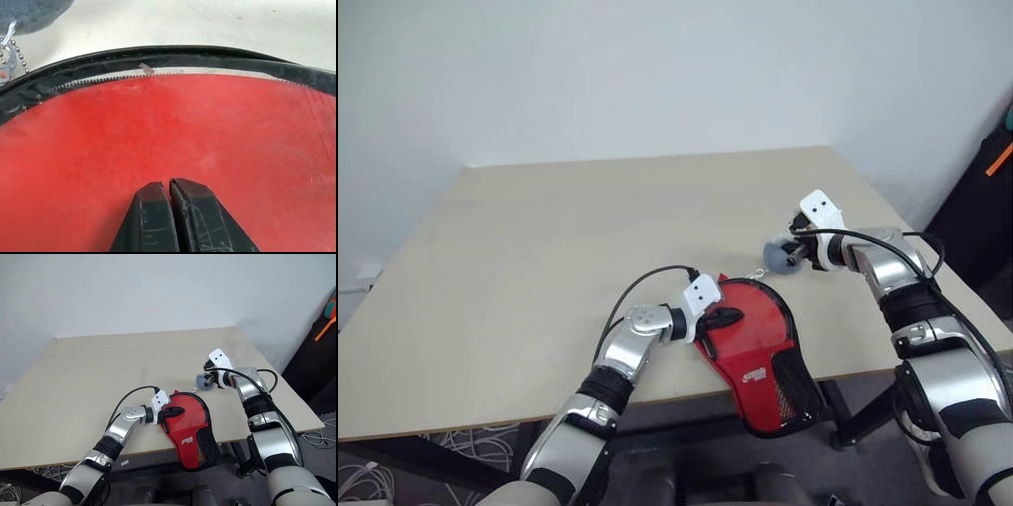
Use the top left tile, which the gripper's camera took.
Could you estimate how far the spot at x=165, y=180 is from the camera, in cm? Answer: 11.4
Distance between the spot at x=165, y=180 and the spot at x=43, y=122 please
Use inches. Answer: 2.0
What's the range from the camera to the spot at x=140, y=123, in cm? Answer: 13.0
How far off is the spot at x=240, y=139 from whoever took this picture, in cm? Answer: 12.8
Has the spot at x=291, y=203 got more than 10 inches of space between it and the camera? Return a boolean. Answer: false
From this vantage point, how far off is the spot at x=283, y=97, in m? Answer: 0.143
